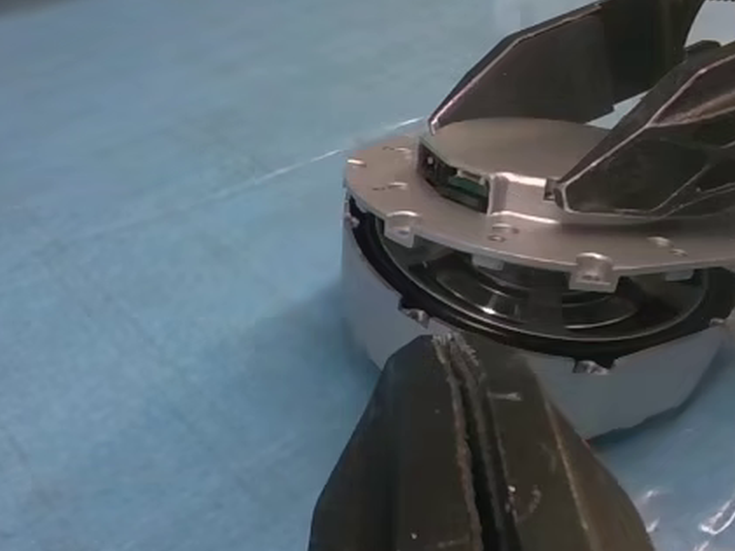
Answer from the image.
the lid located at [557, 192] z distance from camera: 12 centimeters
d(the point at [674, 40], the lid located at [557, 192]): 9 centimeters
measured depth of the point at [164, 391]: 17 centimeters
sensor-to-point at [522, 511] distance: 6 centimeters
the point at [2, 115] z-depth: 30 centimeters
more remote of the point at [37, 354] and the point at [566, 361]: the point at [37, 354]
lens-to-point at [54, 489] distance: 15 centimeters
